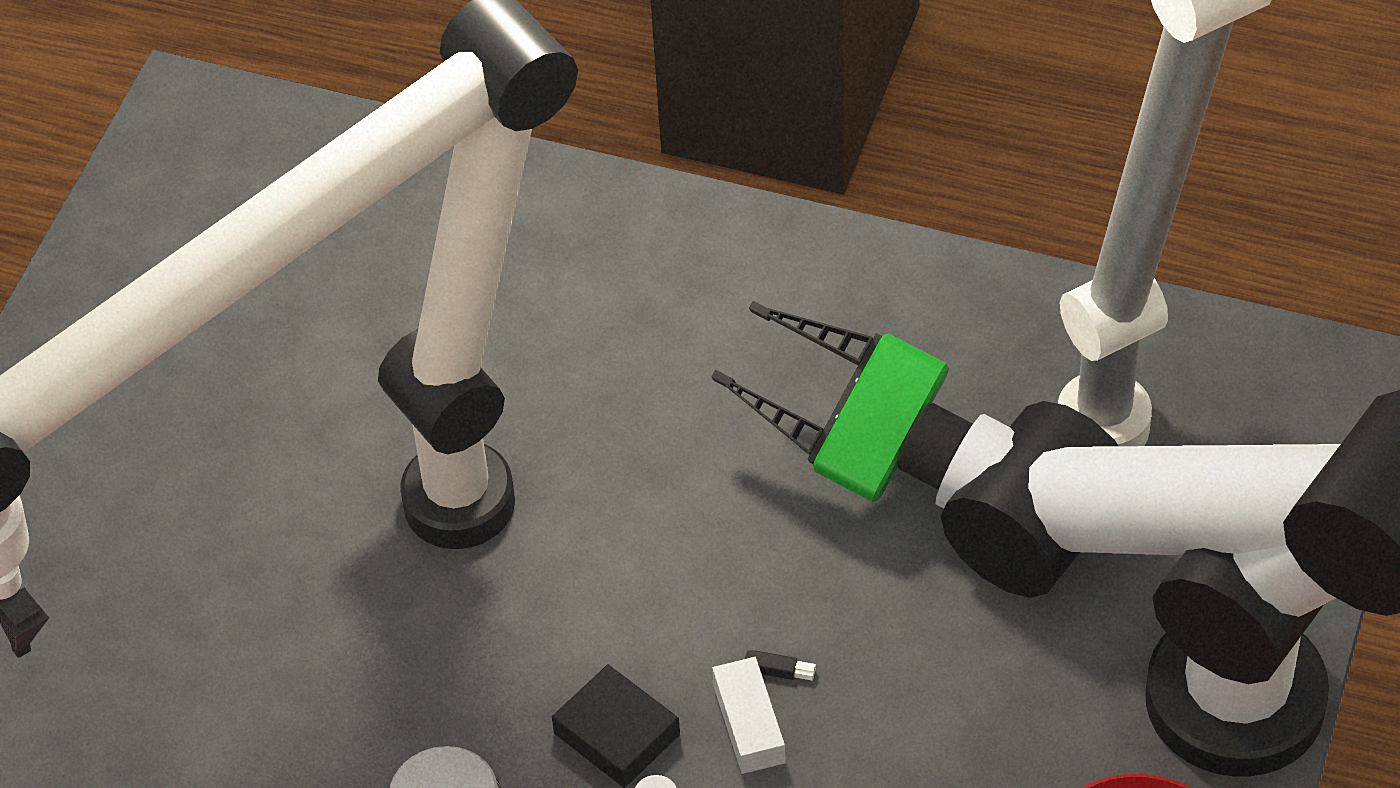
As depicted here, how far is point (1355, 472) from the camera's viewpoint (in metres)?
2.366

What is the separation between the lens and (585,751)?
8.863 ft

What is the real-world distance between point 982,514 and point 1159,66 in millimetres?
435

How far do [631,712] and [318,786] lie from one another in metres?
0.253

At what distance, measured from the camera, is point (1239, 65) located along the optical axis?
4036mm

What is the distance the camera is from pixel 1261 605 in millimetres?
2514

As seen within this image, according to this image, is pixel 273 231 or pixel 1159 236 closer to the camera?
pixel 273 231

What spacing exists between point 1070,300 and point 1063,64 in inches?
52.98

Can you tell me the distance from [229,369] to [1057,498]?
749 millimetres

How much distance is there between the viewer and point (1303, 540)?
2.401 m

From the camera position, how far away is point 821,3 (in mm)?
3693

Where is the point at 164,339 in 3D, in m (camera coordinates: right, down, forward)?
(-0.379, -0.039, 2.433)

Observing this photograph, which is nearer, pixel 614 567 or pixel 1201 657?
pixel 1201 657

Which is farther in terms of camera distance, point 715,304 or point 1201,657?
point 715,304

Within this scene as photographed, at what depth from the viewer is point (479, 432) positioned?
273.9cm

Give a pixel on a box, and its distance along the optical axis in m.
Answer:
(616,725), 2.697 m

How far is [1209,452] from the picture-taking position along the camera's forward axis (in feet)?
8.357

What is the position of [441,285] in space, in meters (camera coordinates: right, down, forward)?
(-0.198, -0.083, 2.635)
